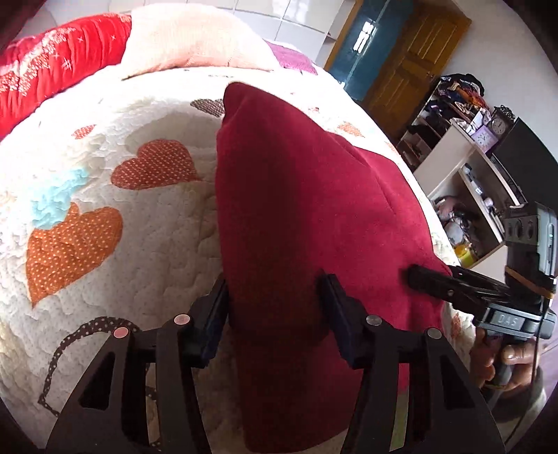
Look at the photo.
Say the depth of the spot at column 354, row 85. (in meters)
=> Somewhere near 2.525 meters.
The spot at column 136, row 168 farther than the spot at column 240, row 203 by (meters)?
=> My estimate is 0.067 meters.
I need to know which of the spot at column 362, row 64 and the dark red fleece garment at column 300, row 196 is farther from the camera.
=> The spot at column 362, row 64 is further away.
